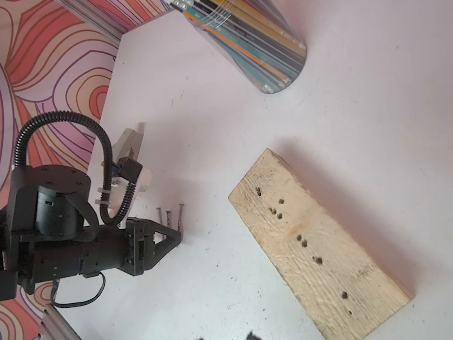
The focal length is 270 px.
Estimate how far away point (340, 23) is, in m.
0.35
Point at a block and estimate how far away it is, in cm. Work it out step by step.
Position in the image: (316, 248)
Endpoints: (239, 182), (376, 327)
Size in pixels = √((376 − 239)² + (327 − 182)²) = 199 px
Physical size ≈ 20.1 cm
Depth = focal length × physical size ÷ size in pixels = 270 × 20.1 ÷ 199 = 27.3 cm
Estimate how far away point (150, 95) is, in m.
0.61
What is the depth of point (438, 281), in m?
0.24
